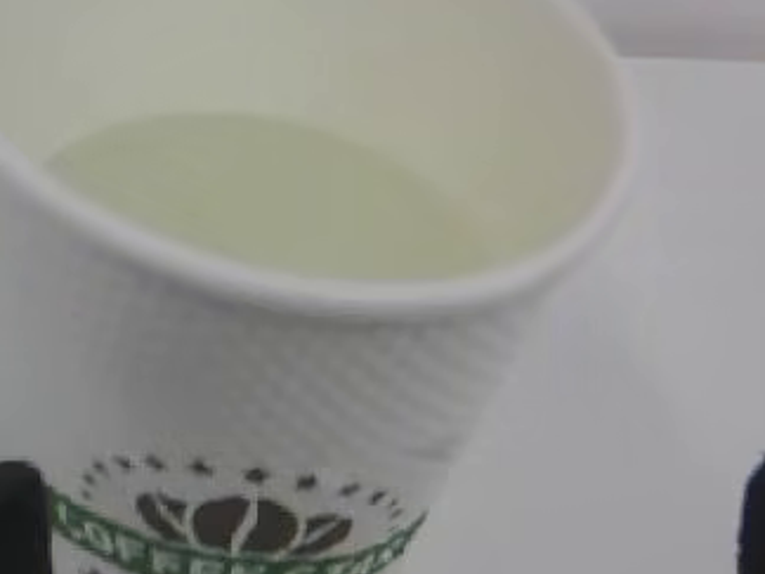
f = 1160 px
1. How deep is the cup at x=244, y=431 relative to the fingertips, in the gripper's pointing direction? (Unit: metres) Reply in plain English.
Ignoring sideways offset, the cup at x=244, y=431 is ahead of the fingertips along the approach axis by 0.008 metres.
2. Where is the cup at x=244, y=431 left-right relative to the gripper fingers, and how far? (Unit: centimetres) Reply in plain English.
In the left-right direction, the cup at x=244, y=431 is displaced from the claw by 1.6 centimetres to the left.
